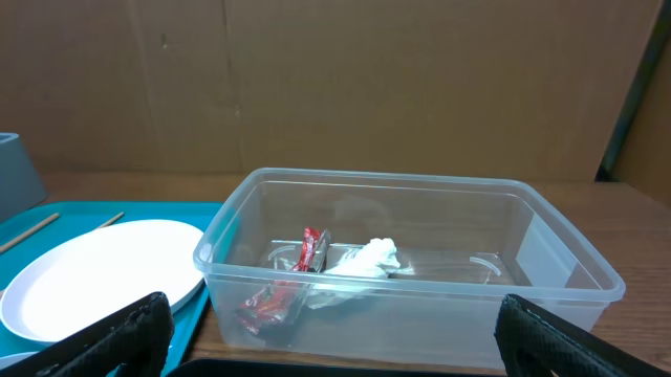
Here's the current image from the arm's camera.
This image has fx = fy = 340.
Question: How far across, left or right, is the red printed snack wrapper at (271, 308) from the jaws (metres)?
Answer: Left 0.050 metres

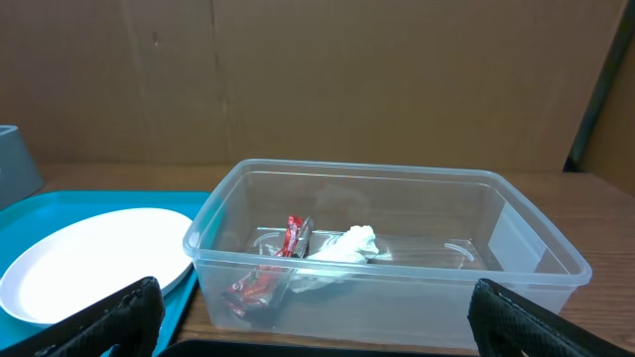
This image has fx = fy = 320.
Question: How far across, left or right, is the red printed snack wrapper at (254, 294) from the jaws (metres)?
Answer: Left 0.052 metres

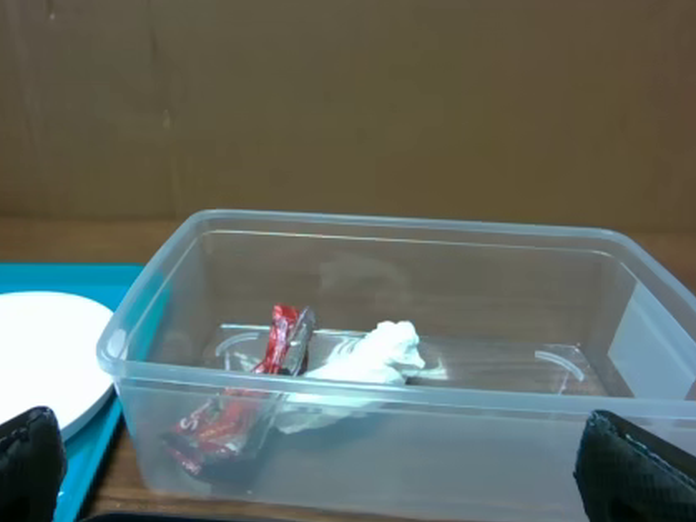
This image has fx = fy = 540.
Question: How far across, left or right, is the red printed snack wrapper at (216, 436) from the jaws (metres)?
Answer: Left 0.052 metres

